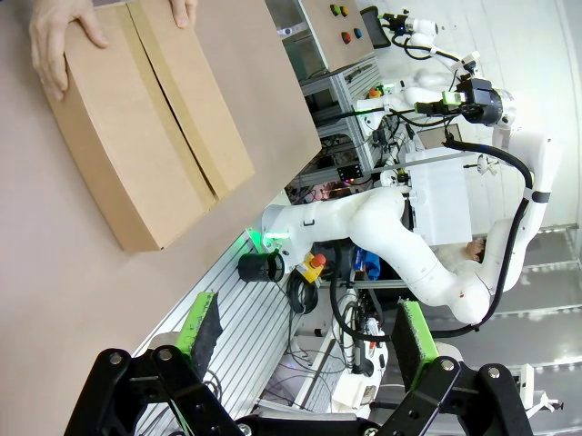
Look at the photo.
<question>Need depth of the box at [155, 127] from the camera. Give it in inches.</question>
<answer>16 inches</answer>
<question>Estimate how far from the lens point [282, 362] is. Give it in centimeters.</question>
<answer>102 centimeters</answer>
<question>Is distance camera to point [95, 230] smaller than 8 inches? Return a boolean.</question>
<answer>False</answer>
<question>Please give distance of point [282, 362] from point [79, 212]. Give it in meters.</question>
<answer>0.82 meters</answer>
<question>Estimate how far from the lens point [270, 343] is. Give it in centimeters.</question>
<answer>95 centimeters</answer>
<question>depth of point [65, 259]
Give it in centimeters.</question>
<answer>38 centimeters</answer>
